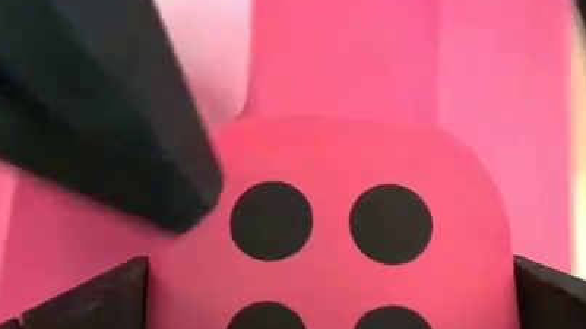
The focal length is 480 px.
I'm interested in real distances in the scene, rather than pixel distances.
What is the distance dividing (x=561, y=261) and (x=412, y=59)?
0.341 feet

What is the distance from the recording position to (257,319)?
89mm

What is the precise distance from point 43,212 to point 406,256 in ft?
0.450

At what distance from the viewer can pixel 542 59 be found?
0.698ft

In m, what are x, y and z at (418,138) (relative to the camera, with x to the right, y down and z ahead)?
(0.026, -0.005, 0.100)

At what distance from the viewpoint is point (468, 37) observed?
0.209m

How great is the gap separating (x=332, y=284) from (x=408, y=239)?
0.017 metres

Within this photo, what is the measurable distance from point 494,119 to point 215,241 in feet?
0.504

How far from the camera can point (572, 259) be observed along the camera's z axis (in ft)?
0.643

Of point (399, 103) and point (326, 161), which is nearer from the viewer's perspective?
point (326, 161)

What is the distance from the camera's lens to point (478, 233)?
0.095 metres

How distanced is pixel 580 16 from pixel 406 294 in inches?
7.71

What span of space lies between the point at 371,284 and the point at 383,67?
128 mm

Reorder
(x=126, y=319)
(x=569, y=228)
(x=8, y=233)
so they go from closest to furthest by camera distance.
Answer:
1. (x=126, y=319)
2. (x=8, y=233)
3. (x=569, y=228)

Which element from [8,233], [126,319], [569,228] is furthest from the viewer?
[569,228]

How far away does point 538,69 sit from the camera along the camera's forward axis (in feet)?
0.693

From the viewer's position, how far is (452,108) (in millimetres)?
202

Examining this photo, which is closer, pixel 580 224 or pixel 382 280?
pixel 382 280

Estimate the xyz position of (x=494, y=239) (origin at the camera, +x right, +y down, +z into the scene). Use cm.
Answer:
(4.1, 1.5, 9.6)

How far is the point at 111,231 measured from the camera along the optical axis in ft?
0.563

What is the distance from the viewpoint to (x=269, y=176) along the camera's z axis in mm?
96

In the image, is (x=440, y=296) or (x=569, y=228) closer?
(x=440, y=296)

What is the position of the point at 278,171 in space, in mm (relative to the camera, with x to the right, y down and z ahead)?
(-3, 2, 97)
